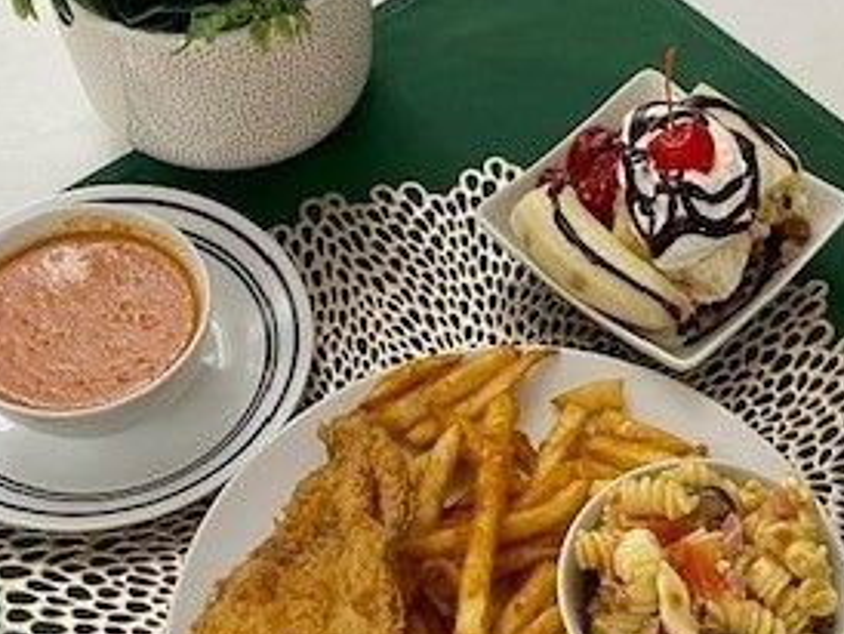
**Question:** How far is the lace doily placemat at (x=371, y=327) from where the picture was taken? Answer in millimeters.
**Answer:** Depth: 974 millimeters.

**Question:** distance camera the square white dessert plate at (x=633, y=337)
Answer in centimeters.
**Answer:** Approximately 93.4 centimeters.

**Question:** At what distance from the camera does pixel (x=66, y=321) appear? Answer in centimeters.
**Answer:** Roughly 92.3 centimeters from the viewpoint.

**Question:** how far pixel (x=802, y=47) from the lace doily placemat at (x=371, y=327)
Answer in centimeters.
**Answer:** 26.7 centimeters

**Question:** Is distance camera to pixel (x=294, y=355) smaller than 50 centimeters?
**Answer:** No.

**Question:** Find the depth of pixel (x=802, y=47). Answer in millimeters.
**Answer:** Roughly 1077 millimeters.

